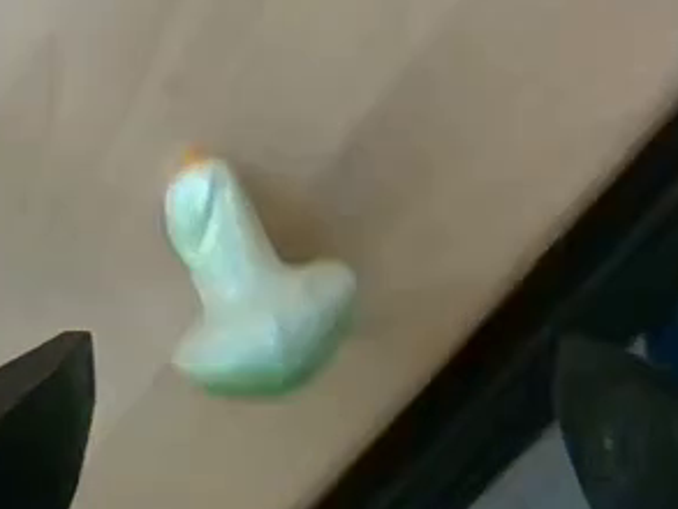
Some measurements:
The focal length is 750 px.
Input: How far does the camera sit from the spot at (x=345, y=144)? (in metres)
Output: 0.124 m.
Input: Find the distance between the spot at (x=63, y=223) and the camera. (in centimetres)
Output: 11.6 cm.
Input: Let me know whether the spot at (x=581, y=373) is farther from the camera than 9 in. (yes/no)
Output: No.
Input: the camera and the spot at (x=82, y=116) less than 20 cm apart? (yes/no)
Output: Yes.
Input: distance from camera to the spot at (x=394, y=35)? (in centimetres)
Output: 11.8 cm.
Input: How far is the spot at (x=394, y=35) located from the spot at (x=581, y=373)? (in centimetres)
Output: 5.7 cm.
